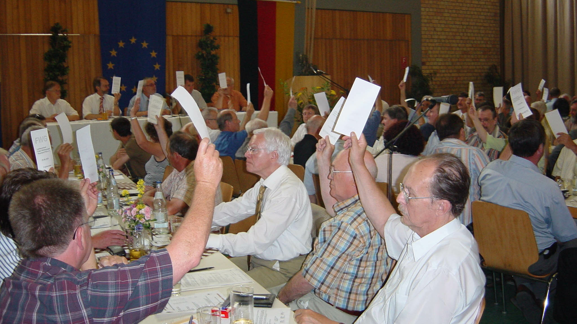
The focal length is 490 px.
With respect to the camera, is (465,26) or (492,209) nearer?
(492,209)

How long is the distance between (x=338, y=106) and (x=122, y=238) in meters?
1.42

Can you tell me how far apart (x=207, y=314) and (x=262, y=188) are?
1.36 meters

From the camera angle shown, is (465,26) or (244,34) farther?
(465,26)

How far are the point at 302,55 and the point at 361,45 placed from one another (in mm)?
2017

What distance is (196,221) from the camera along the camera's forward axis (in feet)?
4.64

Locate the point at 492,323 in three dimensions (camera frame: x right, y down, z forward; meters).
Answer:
(1.38, 1.10, 3.31)

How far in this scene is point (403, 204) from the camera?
1806 mm

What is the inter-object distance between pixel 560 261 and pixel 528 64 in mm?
12074

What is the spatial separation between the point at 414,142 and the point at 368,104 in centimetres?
210

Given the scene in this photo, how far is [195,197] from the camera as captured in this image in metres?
1.46

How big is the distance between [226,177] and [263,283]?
308 centimetres

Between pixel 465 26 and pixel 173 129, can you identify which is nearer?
pixel 173 129

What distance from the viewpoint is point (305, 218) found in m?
2.80

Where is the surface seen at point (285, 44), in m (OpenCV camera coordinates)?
(-0.07, -2.71, 11.16)

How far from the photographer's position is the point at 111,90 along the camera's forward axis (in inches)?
336

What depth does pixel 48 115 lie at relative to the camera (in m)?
8.05

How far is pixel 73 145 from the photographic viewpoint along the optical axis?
631cm

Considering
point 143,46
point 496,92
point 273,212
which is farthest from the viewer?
point 143,46

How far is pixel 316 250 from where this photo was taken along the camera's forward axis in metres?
2.31

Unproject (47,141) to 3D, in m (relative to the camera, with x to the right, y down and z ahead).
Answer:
(-1.46, -0.12, 2.95)

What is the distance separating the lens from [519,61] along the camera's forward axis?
13312 millimetres

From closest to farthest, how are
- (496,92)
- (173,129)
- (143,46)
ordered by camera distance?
(496,92), (173,129), (143,46)
